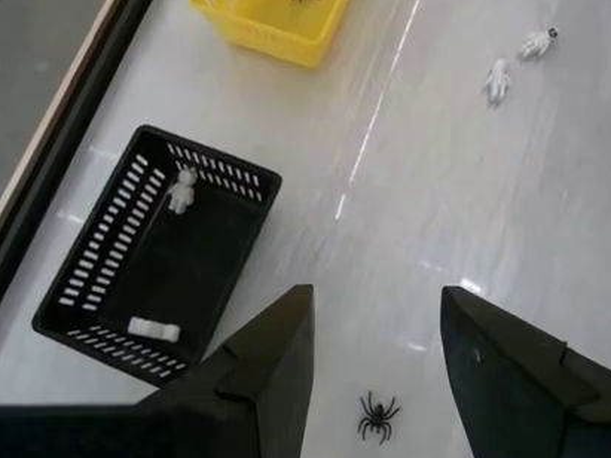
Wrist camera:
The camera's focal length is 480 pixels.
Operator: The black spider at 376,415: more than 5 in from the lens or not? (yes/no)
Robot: yes
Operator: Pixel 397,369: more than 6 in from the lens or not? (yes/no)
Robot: yes
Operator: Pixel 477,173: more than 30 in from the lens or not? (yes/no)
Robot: no
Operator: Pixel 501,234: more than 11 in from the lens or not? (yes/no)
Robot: yes
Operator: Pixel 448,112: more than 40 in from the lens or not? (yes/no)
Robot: no
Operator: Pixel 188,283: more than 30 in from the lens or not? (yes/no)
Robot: no
